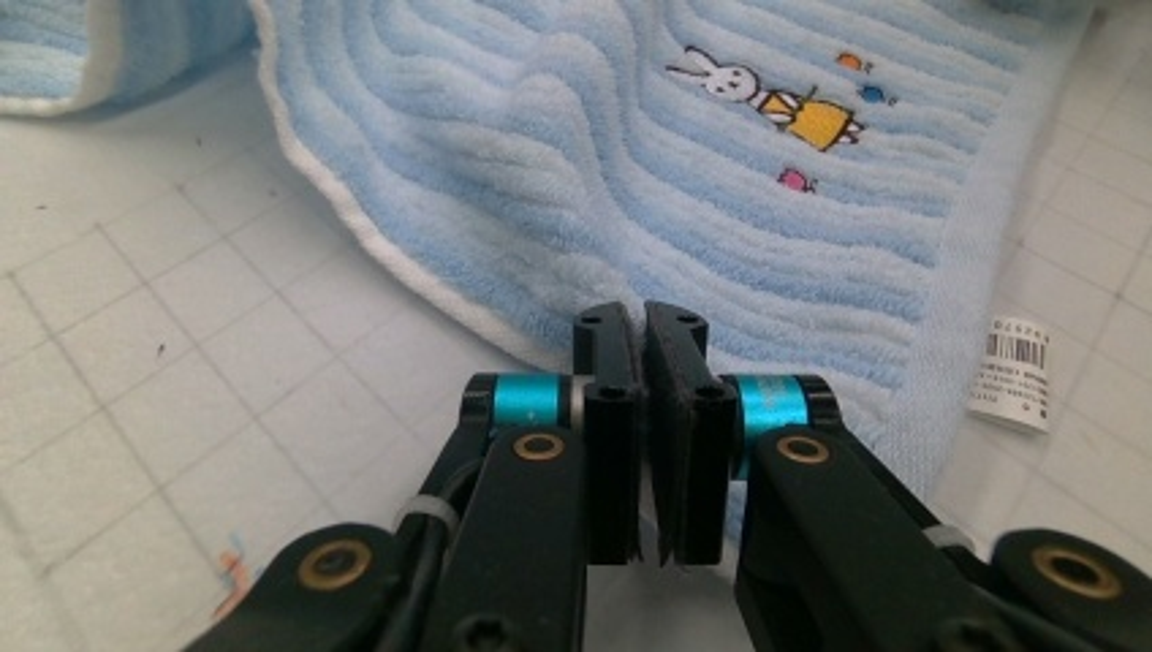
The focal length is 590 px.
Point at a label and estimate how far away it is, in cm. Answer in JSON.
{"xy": [1009, 387], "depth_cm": 12.8}
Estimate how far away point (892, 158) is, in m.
0.164
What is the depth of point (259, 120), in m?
0.166
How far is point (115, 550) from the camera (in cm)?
10.3
